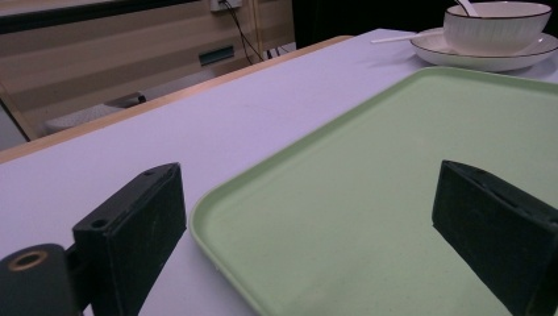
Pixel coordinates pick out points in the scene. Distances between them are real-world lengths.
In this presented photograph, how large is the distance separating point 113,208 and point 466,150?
263 mm

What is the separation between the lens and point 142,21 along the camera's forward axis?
1.16m

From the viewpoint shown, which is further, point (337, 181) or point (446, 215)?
point (337, 181)

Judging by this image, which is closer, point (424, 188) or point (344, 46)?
point (424, 188)

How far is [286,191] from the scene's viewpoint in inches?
8.69

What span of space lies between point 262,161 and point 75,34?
3.904 ft

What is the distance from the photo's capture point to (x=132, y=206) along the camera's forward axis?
68mm

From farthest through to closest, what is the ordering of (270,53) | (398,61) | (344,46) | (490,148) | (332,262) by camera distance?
(270,53) → (344,46) → (398,61) → (490,148) → (332,262)

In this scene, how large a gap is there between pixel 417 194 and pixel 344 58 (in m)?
0.34

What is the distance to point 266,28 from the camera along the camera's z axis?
1.54 meters

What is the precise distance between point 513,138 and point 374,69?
0.23m

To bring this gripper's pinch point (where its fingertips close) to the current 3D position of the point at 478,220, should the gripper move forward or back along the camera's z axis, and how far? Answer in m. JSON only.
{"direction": "back", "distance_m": 0.037}

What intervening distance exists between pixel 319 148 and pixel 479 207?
19.2 cm

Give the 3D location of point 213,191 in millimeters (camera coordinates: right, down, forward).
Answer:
(-49, 25, 213)

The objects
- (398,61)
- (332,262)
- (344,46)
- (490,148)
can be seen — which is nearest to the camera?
(332,262)

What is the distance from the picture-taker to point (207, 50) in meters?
1.39

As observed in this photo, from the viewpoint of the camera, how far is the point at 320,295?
0.15m

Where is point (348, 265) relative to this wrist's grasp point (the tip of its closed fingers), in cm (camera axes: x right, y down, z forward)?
(3.0, 5.4, 5.0)

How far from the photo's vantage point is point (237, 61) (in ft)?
4.98

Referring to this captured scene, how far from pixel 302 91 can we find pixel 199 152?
6.76 inches

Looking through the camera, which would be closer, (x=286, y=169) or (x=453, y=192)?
(x=453, y=192)

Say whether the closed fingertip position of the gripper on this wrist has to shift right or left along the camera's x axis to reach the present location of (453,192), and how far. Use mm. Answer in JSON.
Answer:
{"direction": "right", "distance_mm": 43}

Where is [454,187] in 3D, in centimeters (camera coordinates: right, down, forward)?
(5.3, 0.9, 8.6)

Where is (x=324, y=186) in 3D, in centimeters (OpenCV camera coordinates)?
(3.5, 2.2, 22.2)

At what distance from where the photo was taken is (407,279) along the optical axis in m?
0.15

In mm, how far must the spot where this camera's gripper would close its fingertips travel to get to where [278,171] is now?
129

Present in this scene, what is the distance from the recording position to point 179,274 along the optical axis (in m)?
0.17
